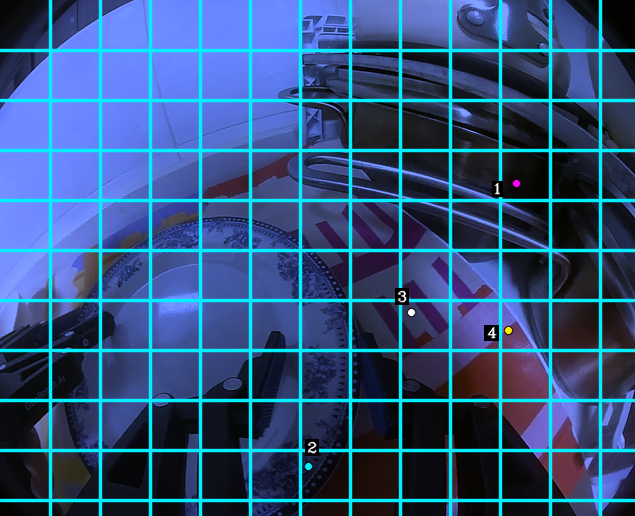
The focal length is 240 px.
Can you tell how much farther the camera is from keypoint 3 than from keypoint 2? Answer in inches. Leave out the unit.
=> 2.3
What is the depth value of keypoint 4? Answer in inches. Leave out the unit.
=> 4.5
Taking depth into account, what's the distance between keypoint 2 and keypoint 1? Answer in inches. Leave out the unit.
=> 7.0
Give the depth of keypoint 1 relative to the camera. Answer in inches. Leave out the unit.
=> 3.9
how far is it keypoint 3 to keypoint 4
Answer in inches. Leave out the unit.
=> 2.6
